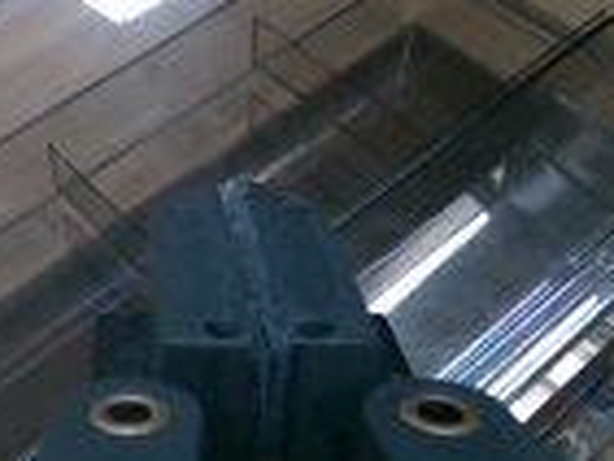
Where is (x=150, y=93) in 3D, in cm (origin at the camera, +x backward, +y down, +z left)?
(-24.8, -3.7, 4.2)

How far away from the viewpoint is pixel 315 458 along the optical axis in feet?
0.27

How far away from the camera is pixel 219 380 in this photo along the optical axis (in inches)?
3.23

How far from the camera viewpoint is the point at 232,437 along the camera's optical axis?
3.26 inches

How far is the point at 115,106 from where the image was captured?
240 millimetres

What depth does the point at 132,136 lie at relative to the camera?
0.825 ft

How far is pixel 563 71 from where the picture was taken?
0.659ft

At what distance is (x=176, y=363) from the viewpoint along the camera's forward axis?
8.2 cm

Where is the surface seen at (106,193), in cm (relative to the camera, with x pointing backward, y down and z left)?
(-25.5, -1.0, 5.5)

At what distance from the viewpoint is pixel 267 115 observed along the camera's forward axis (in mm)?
289

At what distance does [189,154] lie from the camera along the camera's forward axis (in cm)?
27.3

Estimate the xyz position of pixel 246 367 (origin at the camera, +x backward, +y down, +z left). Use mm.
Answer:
(-82, 12, 6)

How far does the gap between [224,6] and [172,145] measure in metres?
0.04
